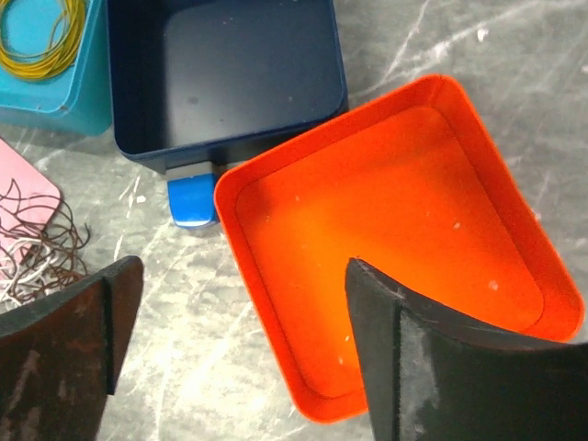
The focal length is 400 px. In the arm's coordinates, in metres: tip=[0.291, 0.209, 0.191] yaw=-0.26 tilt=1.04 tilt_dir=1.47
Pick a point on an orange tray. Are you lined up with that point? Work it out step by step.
Orange tray: pixel (387, 188)
Spot straight below the gripper: (307, 274)
Offset right in the picture ≈ 0.064 m
Offset up in the picture ≈ 0.067 m
Picture right, in the arm's axes = (cos(yaw), sin(yaw)) = (cos(-0.26), sin(-0.26)) = (0.966, -0.257)
Picture up, in the arm's axes = (-sin(yaw), cos(yaw)) = (0.257, 0.966)
Move = offset right · picture right + offset up · picture up = 0.064 · (0.966, -0.257) + 0.067 · (0.257, 0.966) = (0.079, 0.048) m
Goal = tip + move = (0.291, 0.209) + (0.079, 0.048) = (0.370, 0.257) m
Length of the move = √(0.079² + 0.048²) = 0.092 m
Lined up (within 0.02 m)? 0.092 ≥ 0.02, so no
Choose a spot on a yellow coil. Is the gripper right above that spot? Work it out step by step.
Yellow coil: pixel (38, 66)
Spot straight below the gripper: (307, 274)
Offset right in the picture ≈ -0.266 m
Offset up in the picture ≈ 0.206 m
Picture right, in the arm's axes = (cos(yaw), sin(yaw)) = (cos(-0.26), sin(-0.26)) = (0.966, -0.257)
Picture up, in the arm's axes = (-sin(yaw), cos(yaw)) = (0.257, 0.966)
Move = offset right · picture right + offset up · picture up = -0.266 · (0.966, -0.257) + 0.206 · (0.257, 0.966) = (-0.204, 0.267) m
Goal = tip + move = (0.291, 0.209) + (-0.204, 0.267) = (0.087, 0.476) m
Length of the move = √((-0.204)² + 0.267²) = 0.336 m
Lined up (within 0.02 m)? 0.336 ≥ 0.02, so no
